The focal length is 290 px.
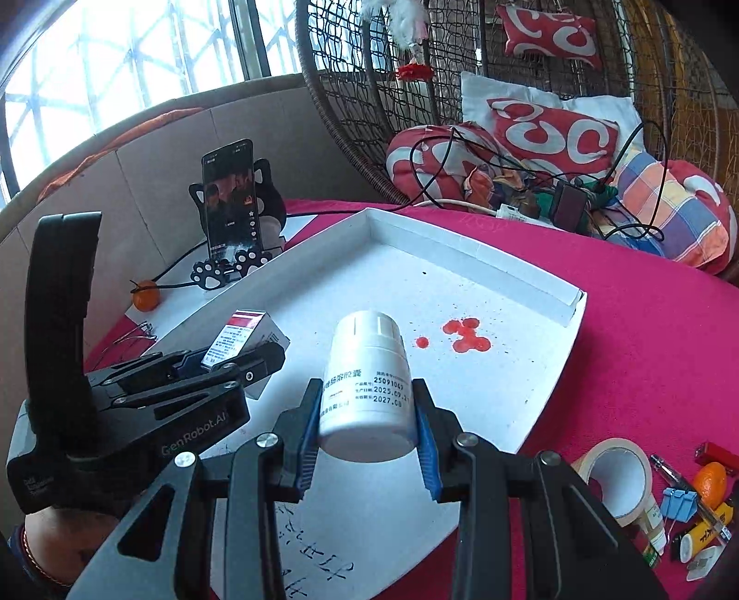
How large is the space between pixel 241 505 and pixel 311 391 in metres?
0.06

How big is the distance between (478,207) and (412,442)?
36.9cm

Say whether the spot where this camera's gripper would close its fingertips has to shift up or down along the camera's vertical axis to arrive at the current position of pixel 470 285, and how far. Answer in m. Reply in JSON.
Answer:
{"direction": "up", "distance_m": 0.061}

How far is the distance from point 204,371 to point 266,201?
24.4cm

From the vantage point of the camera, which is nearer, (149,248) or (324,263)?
(324,263)

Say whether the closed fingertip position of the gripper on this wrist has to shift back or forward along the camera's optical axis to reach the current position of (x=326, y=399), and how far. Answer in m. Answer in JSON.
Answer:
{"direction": "back", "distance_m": 0.033}

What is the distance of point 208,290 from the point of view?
12.01 inches

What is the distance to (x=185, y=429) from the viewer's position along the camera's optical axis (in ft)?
0.30

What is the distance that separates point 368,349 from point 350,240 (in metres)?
0.23

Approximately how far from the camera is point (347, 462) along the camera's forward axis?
158 millimetres

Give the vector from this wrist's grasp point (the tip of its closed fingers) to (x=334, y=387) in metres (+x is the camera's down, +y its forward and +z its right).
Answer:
(-0.010, -0.031, -0.013)

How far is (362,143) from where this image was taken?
452 mm

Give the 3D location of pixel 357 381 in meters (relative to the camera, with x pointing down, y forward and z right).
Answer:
(0.024, 0.096, -0.003)

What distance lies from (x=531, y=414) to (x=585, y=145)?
0.74m

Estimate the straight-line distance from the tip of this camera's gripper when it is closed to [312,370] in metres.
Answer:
0.10

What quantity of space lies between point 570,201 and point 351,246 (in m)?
0.30

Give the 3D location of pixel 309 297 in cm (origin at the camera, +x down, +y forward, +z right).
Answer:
(-1.4, 27.7, -5.6)

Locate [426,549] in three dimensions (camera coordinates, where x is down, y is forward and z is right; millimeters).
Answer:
(103, 90, 26)

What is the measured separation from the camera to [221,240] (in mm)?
298

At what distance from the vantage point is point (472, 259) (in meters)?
0.25

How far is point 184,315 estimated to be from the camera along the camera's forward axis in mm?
297

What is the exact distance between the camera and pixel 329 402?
0.09 meters

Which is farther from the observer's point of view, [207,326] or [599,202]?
[599,202]

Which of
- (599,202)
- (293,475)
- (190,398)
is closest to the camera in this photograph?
(293,475)

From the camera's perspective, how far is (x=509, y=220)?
1.096 ft

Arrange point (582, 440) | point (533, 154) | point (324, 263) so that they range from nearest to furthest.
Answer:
point (582, 440)
point (324, 263)
point (533, 154)

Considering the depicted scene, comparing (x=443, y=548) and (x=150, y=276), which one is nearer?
(x=443, y=548)
